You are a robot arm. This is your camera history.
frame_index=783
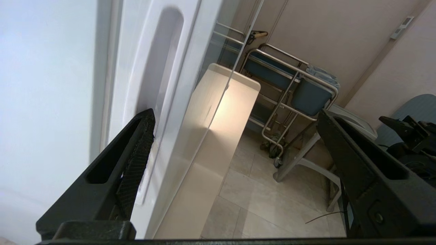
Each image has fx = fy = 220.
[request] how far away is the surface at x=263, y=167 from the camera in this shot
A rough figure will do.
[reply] Approx. 2.3 meters.
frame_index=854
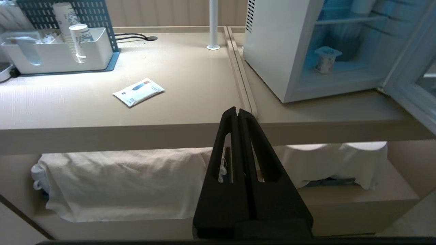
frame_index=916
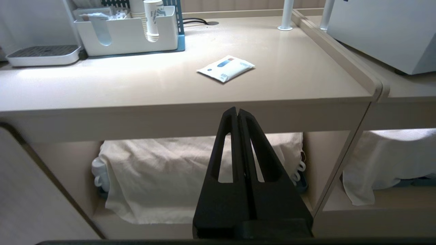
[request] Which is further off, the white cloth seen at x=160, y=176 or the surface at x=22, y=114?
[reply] The white cloth seen at x=160, y=176.
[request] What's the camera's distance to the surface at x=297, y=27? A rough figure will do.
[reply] Approx. 0.9 meters.
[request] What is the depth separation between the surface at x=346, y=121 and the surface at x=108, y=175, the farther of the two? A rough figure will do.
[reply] Approx. 0.3 meters.
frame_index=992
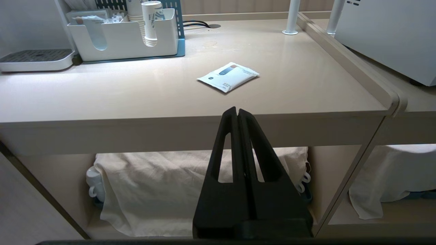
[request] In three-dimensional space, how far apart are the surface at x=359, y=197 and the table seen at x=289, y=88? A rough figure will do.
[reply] Approx. 0.6 meters.
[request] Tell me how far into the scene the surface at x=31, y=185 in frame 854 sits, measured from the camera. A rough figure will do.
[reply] Approx. 0.9 meters.
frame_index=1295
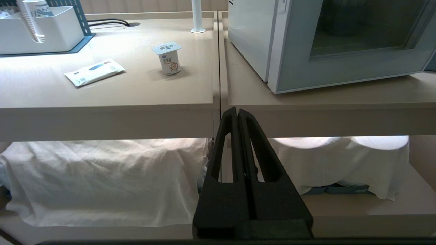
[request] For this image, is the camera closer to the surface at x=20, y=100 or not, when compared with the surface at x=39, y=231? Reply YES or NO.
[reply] YES.
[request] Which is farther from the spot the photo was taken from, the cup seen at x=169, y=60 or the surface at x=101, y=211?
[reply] The surface at x=101, y=211.
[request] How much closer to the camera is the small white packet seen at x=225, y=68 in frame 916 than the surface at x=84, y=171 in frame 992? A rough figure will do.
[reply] 0.2 meters.
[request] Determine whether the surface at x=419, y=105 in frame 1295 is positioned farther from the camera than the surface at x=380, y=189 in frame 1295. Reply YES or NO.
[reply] NO.
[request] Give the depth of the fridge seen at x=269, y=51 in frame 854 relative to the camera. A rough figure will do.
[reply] Approx. 0.7 meters.
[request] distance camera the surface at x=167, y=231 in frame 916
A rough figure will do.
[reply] Approx. 0.8 meters.
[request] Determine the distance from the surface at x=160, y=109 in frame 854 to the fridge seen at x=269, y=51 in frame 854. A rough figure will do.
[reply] Approx. 0.4 meters.
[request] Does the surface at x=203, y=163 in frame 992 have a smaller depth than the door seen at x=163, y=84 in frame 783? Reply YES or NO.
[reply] NO.
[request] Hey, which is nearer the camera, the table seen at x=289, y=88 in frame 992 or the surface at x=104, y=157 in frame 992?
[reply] The table seen at x=289, y=88 in frame 992.
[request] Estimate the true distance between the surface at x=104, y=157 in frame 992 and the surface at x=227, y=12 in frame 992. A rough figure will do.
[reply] Approx. 0.8 meters.
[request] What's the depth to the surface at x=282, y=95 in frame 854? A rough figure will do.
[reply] Approx. 0.6 meters.
